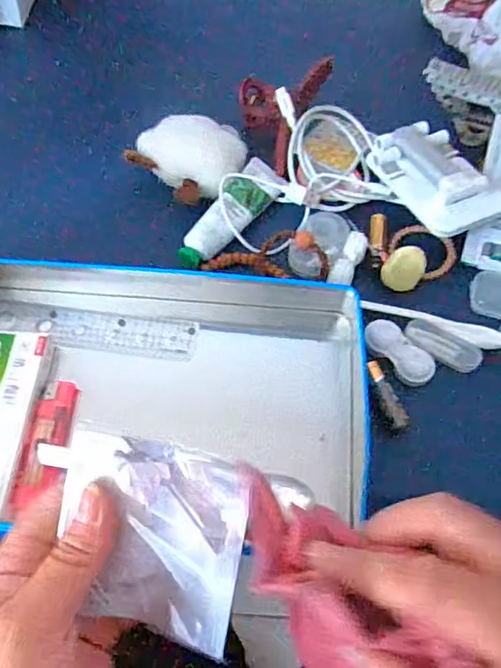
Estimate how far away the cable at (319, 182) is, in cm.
42.5
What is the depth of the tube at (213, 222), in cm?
41.9
